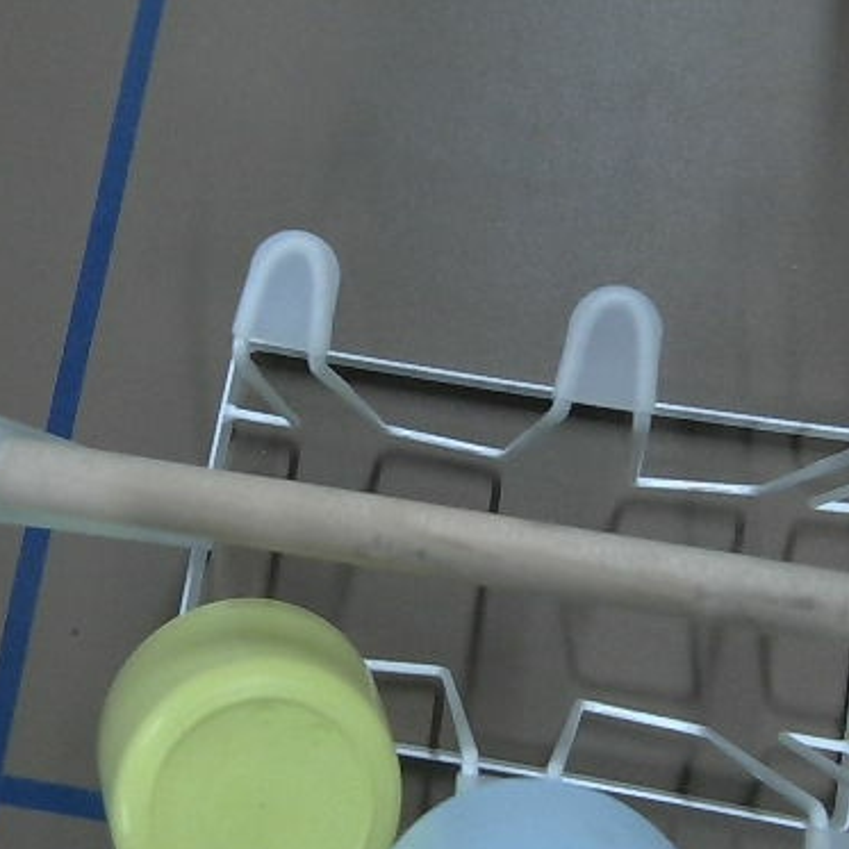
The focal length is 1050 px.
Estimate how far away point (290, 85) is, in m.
0.393
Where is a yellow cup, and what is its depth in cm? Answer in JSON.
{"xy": [246, 747], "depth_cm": 20.8}
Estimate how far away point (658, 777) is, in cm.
35.4
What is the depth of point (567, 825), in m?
0.167
